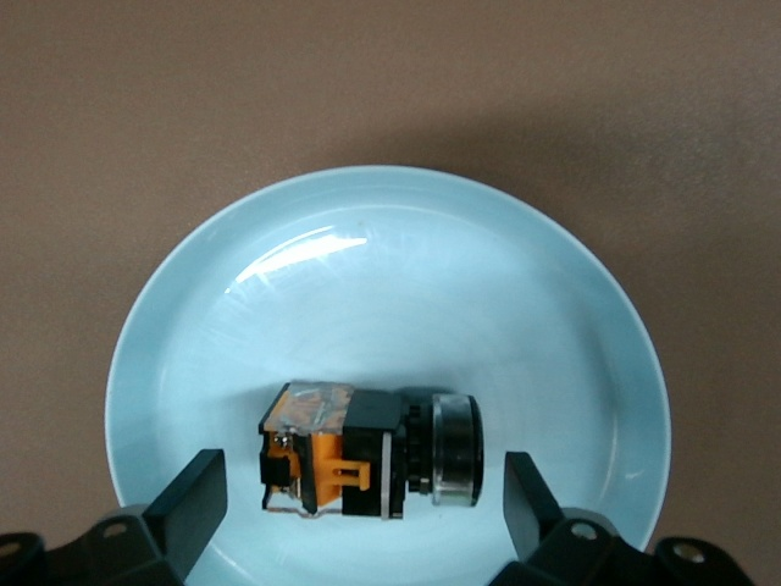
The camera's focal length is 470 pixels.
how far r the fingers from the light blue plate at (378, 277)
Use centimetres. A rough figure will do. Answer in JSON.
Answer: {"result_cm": 7}
